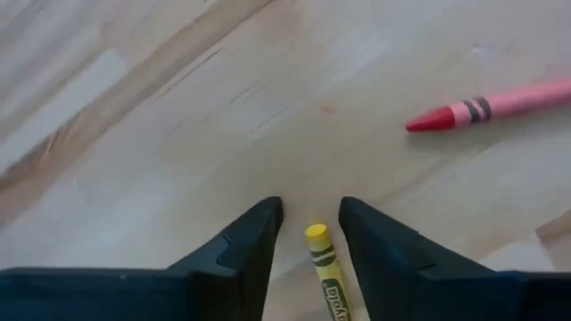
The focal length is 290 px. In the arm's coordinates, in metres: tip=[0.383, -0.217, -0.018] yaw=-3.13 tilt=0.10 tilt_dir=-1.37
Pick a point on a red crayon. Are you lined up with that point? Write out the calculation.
Red crayon: at (532, 98)
Where the gripper would land: (314, 213)
Error right in the picture ≈ 0.062 m
Error up in the picture ≈ 0.042 m
Picture right, in the arm's axes = (cos(yaw), sin(yaw)) = (cos(-3.13), sin(-3.13)) = (-1.000, -0.012)
Picture up, in the arm's axes = (-sin(yaw), cos(yaw)) = (0.012, -1.000)
Move = error right × picture right + error up × picture up = 0.062 × (-1.000, -0.012) + 0.042 × (0.012, -1.000) = (-0.061, -0.043) m
New position = tip + move = (0.383, -0.217) + (-0.061, -0.043) = (0.322, -0.260) m
Length of the move = √((-0.061)² + (-0.043)²) = 0.075 m
Lined up (within 0.02 m)? 0.075 ≥ 0.02, so no
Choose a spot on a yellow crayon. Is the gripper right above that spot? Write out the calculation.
Yellow crayon: at (324, 257)
Where the gripper would land: (314, 213)
Error right in the picture ≈ 0.003 m
Error up in the picture ≈ -0.012 m
Picture right, in the arm's axes = (cos(yaw), sin(yaw)) = (cos(-3.13), sin(-3.13)) = (-1.000, -0.012)
Picture up, in the arm's axes = (-sin(yaw), cos(yaw)) = (0.012, -1.000)
Move = error right × picture right + error up × picture up = 0.003 × (-1.000, -0.012) + (-0.012) × (0.012, -1.000) = (-0.003, 0.012) m
New position = tip + move = (0.383, -0.217) + (-0.003, 0.012) = (0.380, -0.205) m
Length of the move = √((-0.003)² + 0.012²) = 0.012 m
Lined up (within 0.02 m)? 0.012 < 0.02, so yes
